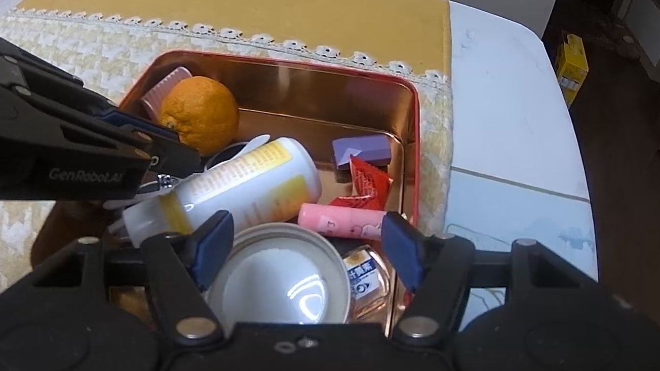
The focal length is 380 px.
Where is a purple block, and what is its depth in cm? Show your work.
Location: (372, 147)
Opposite edges: (333, 154), (390, 149)
Size in the image = √((390 − 333)² + (154 − 149)²) = 57 px
True size ≈ 3.8 cm
Depth = focal length × true size / size in the image = 380 × 3.8 / 57 = 25.3 cm
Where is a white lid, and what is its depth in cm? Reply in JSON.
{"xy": [281, 273], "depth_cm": 17.5}
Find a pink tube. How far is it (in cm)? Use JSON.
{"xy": [330, 220], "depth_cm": 19.5}
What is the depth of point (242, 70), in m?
0.261
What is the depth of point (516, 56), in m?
0.375
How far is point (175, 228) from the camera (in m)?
0.176
